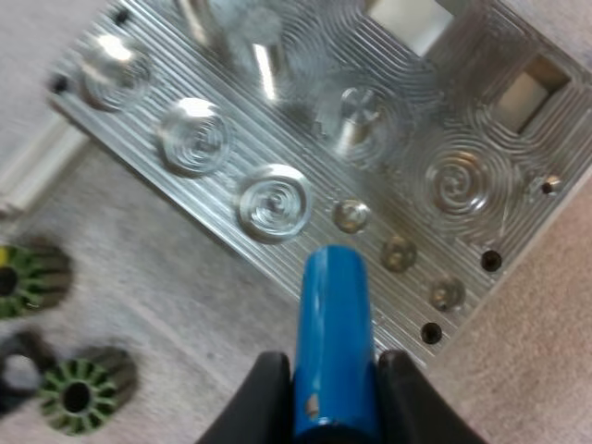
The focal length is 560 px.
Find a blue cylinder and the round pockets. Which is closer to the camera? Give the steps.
Blue cylinder: at (332, 315), depth ≈ 11.4 cm
Round pockets: at (195, 139), depth ≈ 28.5 cm
Comparison: 11.4 < 28.5
Closer: blue cylinder
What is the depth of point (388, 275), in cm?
27.9
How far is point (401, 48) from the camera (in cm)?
28.7
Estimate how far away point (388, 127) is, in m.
0.283
